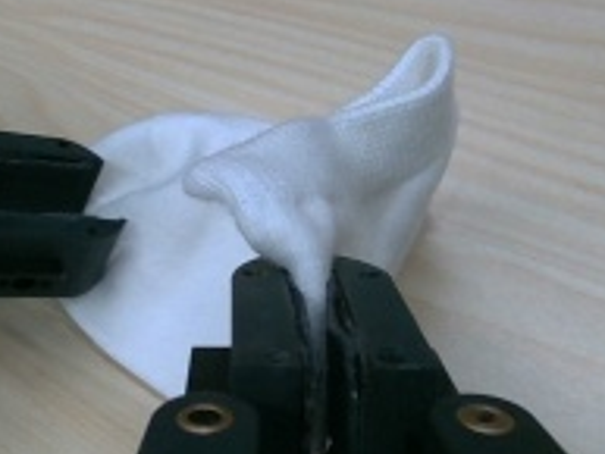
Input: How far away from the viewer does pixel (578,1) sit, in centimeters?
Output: 21.7
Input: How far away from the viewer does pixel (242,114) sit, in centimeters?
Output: 21.2
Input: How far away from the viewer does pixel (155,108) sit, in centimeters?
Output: 21.9
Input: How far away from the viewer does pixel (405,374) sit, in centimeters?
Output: 7.3
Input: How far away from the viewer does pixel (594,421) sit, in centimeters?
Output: 15.1
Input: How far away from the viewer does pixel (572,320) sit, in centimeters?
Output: 16.4
